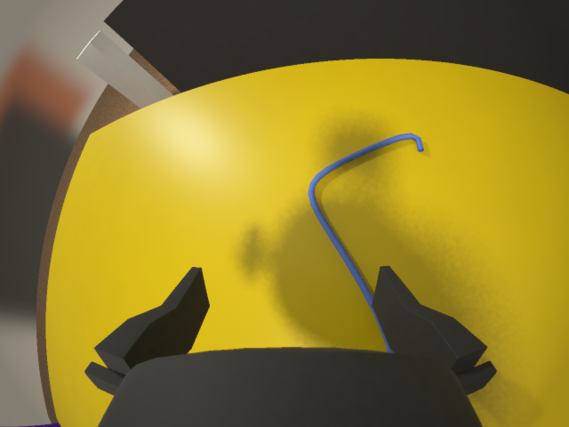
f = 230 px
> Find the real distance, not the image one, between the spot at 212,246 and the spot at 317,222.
approximately 8.7 centimeters
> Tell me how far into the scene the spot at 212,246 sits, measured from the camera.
approximately 18.1 centimeters
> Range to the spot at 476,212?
approximately 11.5 centimeters
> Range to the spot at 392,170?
approximately 14.5 centimeters
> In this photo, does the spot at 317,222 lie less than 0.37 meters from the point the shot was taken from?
yes
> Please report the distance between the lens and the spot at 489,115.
approximately 12.3 centimeters
